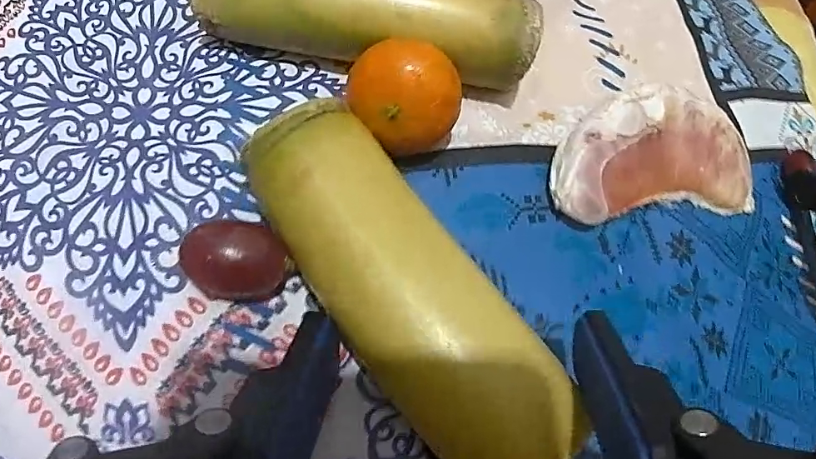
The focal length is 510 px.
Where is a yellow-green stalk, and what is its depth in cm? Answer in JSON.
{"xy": [412, 301], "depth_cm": 10.8}
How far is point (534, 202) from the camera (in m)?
0.160
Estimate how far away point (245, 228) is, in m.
0.119
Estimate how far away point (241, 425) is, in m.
0.072
